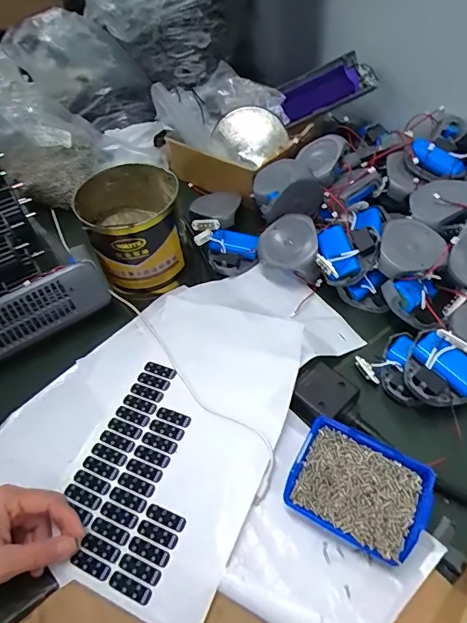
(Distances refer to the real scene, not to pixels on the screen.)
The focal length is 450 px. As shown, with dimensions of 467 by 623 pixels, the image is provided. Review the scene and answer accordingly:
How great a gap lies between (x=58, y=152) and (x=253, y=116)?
0.277 metres

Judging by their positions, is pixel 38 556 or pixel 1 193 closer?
pixel 38 556

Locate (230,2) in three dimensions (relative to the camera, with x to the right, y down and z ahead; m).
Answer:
(-0.006, -0.497, 0.716)

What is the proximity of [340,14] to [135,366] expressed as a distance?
697 mm

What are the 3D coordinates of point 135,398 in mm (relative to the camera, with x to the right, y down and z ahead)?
(-106, 94, 478)

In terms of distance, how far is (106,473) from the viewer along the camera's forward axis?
0.432 m

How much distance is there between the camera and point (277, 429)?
1.404 feet

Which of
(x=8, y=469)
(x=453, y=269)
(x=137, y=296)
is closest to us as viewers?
(x=8, y=469)

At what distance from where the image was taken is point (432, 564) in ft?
1.194

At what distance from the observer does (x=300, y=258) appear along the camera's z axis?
528mm

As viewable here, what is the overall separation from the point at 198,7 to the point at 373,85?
0.950 feet

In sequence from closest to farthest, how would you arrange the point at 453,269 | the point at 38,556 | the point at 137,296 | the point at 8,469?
the point at 38,556
the point at 8,469
the point at 453,269
the point at 137,296

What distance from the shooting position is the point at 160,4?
0.642m

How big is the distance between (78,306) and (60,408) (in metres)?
0.117

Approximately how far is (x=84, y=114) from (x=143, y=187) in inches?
8.99

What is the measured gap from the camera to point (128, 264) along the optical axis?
1.672 ft

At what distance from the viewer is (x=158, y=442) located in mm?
446

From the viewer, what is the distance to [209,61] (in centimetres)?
71.5

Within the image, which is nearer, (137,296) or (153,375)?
(153,375)

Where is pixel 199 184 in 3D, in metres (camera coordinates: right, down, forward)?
(-0.051, -0.188, 0.658)

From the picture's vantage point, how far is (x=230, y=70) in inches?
26.72

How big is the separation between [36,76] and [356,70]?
19.70 inches

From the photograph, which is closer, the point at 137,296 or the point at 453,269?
the point at 453,269
